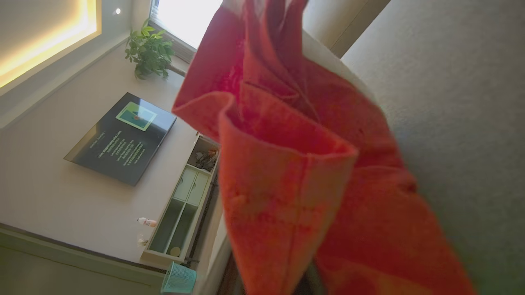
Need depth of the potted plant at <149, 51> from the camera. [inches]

115.9

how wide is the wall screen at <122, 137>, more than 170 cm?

No.

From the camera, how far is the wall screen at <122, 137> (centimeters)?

231.9

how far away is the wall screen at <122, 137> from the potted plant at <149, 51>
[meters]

1.432

